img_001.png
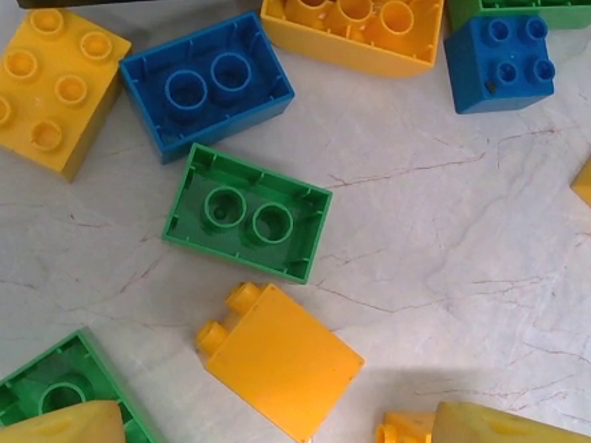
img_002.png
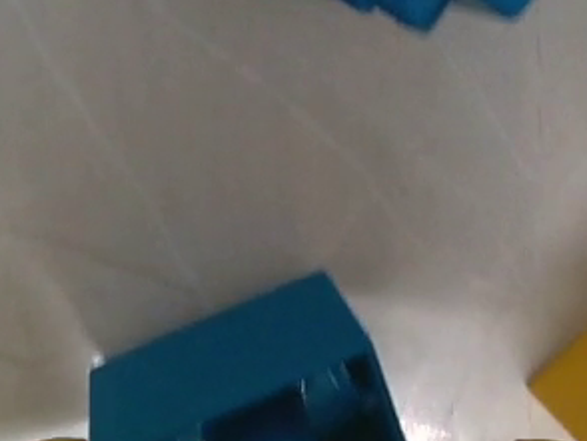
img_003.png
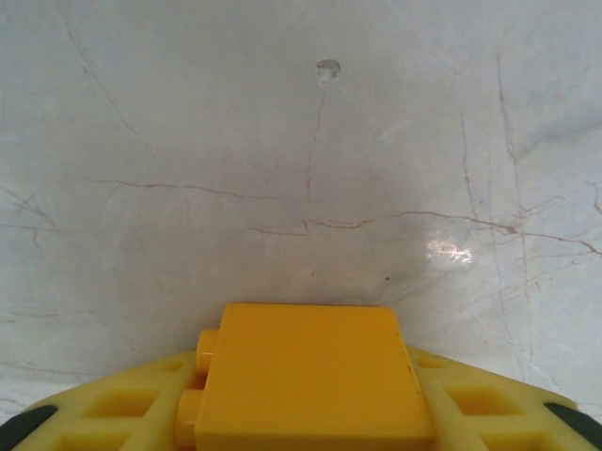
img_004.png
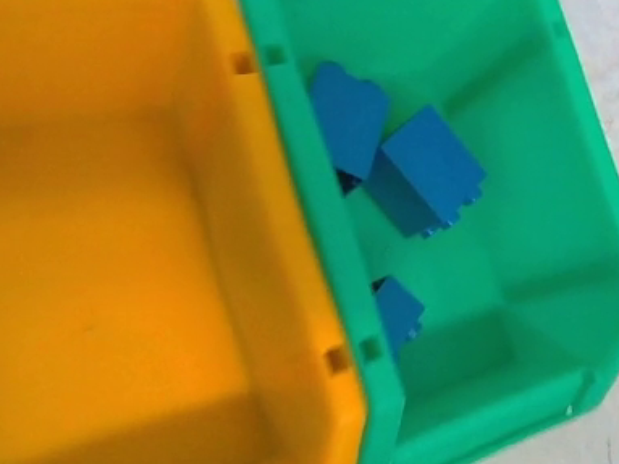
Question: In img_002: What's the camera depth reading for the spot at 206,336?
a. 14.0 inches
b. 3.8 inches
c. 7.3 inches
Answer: b

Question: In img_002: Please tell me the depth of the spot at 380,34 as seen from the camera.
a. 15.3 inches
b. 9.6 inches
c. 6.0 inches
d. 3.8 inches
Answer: d

